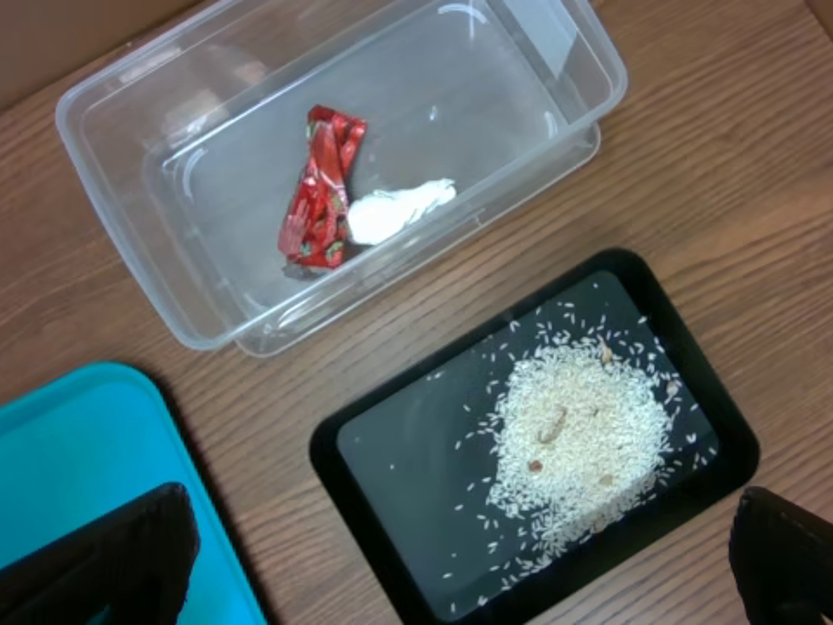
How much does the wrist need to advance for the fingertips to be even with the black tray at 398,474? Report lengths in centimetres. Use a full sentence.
Along the tool axis, the black tray at 398,474 sits beyond the tool tip by 26.0 cm.
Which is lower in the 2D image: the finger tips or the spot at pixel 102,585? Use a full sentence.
In the 2D image, the spot at pixel 102,585 appears lower than the finger tips.
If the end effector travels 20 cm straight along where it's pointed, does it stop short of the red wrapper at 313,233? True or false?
True.
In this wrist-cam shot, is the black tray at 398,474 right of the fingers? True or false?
False.
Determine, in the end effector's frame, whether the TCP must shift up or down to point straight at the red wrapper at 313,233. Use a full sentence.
In the gripper's frame, pointing straight at the red wrapper at 313,233 requires the gripper to move down.
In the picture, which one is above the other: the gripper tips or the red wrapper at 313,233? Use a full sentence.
In the picture, the red wrapper at 313,233 is above the gripper tips.
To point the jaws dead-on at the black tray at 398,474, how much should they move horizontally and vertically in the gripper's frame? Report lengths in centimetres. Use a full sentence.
In gripper coordinates, pointing the fingers straight at the black tray at 398,474 calls for a shift of 4.8 cm to the left and 21.6 cm down.
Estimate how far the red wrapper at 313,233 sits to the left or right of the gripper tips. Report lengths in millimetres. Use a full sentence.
In the left-right direction, the red wrapper at 313,233 is displaced from the claw by 106 mm to the left.
